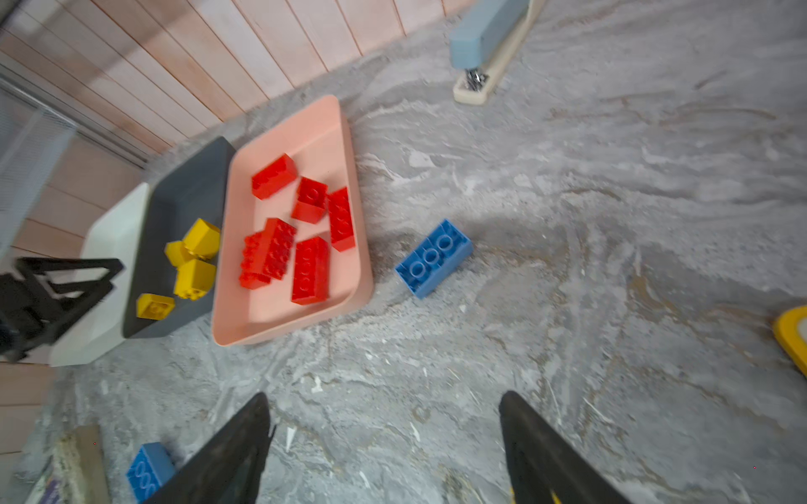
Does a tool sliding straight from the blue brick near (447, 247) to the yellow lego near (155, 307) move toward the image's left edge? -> yes
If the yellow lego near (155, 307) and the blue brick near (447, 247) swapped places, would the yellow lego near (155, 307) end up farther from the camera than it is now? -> no
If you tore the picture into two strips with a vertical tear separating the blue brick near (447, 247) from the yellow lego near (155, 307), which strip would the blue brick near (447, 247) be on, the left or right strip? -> right
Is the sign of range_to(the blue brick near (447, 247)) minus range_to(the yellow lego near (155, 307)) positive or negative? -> negative
